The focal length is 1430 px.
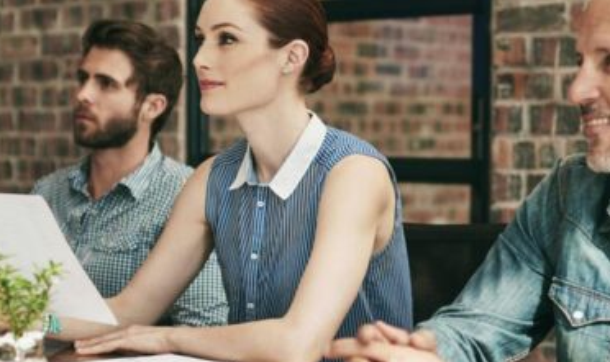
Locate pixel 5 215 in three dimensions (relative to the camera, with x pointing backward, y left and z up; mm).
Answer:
(-2433, 504, -58)

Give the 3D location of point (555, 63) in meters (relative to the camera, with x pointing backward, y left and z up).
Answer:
(-3.93, -0.69, 0.33)

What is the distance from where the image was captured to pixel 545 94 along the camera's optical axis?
3.96 meters

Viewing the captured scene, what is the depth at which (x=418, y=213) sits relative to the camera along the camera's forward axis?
4469 millimetres

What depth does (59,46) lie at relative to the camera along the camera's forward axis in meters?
5.54

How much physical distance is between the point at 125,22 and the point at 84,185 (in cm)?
43

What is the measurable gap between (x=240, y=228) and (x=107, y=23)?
3.78 ft

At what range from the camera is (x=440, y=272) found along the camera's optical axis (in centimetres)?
315

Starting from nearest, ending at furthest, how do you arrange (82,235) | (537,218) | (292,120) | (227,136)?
1. (537,218)
2. (292,120)
3. (82,235)
4. (227,136)

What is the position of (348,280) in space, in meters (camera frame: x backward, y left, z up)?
(-2.39, -0.07, -0.17)

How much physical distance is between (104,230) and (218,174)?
81 centimetres

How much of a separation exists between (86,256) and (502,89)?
131cm

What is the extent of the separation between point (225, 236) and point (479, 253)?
2.26 feet

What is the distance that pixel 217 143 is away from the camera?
5.20 m

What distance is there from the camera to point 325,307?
7.59 ft

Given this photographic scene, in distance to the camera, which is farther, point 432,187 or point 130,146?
point 432,187

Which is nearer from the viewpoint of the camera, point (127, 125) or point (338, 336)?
point (338, 336)

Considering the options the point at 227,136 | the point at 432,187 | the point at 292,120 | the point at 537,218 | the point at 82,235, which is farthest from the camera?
the point at 227,136

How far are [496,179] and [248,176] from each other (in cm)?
150

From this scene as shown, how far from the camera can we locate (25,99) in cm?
567

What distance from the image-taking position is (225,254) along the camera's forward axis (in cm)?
273

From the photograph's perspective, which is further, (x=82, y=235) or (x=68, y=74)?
(x=68, y=74)

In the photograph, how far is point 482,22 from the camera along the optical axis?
14.0ft
